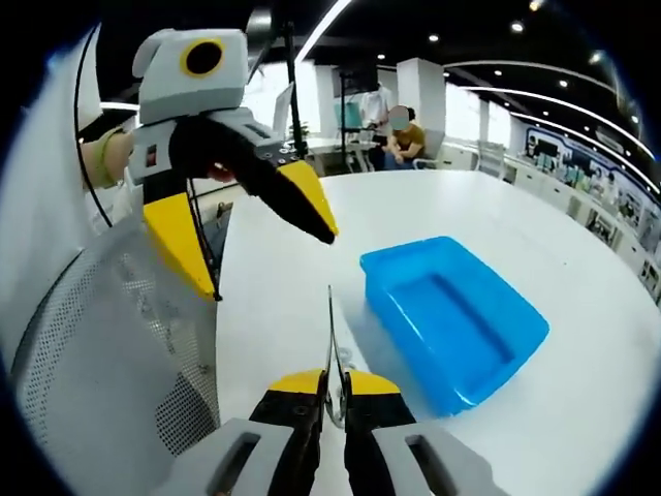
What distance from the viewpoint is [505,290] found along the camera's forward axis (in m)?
0.160

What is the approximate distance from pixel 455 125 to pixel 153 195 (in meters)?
5.496

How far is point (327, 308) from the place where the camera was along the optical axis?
22.9 cm

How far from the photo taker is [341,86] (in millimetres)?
1343

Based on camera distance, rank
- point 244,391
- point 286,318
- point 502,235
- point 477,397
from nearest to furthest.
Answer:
point 477,397
point 244,391
point 286,318
point 502,235

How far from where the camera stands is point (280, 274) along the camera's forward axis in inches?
11.07

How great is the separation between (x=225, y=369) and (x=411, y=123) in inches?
88.43

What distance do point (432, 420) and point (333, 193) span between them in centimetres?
51.9

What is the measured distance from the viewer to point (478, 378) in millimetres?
139

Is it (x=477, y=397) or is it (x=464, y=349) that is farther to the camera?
(x=464, y=349)

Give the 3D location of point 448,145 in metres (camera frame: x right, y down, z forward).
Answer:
(1.729, -1.791, 2.585)

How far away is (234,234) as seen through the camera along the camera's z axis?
0.394 metres

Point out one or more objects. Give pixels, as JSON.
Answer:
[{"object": "thin tweezers", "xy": [331, 332]}]

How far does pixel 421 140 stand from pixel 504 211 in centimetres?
171.2

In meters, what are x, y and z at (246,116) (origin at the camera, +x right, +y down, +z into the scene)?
(-0.065, -0.110, 0.124)

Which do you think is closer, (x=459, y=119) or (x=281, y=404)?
(x=281, y=404)

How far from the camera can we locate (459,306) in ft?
0.685

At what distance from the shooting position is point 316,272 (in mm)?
281
